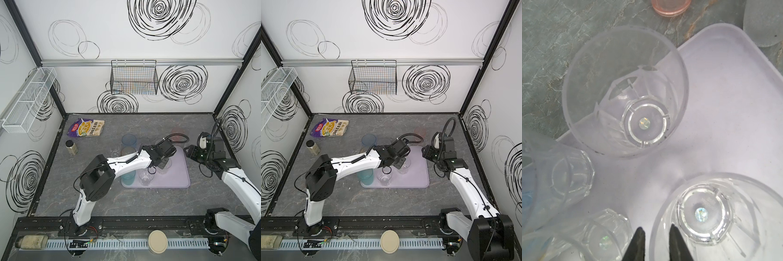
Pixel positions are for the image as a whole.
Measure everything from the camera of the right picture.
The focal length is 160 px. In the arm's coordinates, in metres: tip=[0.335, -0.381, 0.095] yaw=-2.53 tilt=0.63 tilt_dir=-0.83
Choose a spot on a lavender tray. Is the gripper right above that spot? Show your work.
Lavender tray: pixel (775, 122)
Going straight down, the gripper lands at: (665, 202)
Gap right in the picture: about 0.123 m
Gap up in the picture: about 0.081 m
Picture right, in the arm's axes = (cos(yaw), sin(yaw)) = (cos(-2.53), sin(-2.53)) = (-0.819, -0.574)
Picture up, in the arm's axes = (-sin(yaw), cos(yaw)) = (0.574, -0.819)
Move = gap right * picture right + gap up * picture up = 0.123 * (-0.819, -0.574) + 0.081 * (0.574, -0.819) = (-0.054, -0.137) m
Goal = tip + move = (0.335, -0.381) + (-0.054, -0.137) = (0.281, -0.518) m
Distance to move = sqrt((-0.054)^2 + (-0.137)^2) = 0.147 m
Lined up (within 0.02 m)? 0.147 >= 0.02, so no
